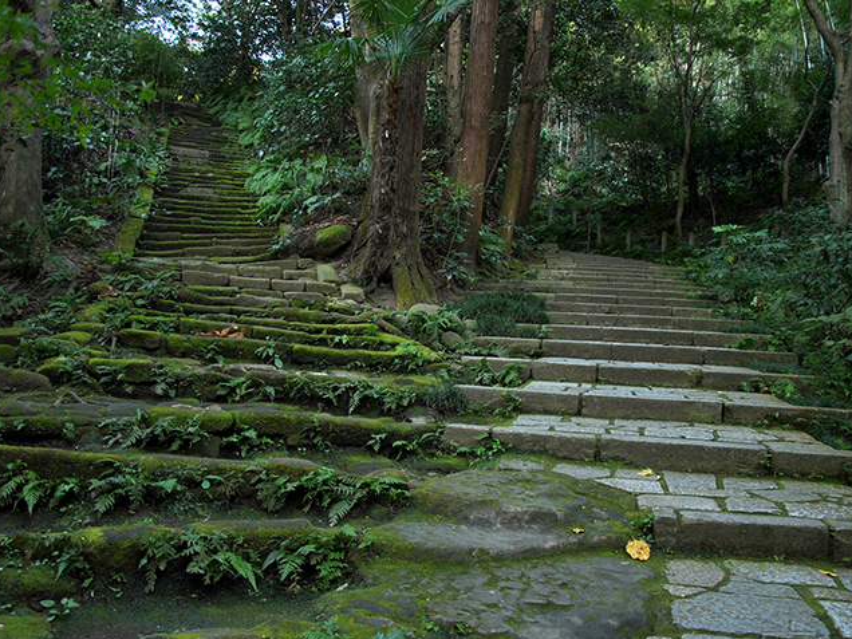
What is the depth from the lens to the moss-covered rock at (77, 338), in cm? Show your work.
Opposite edges: (59, 333), (88, 343)
Real size parallel to the image plane ≈ 25.2 cm
Size in the image = √((88 − 59)² + (343 − 333)²) = 31 px
Focal length ≈ 620 px
Depth = focal length × real size ÷ size in the image = 620 × 25.2 ÷ 31 = 504.0 cm
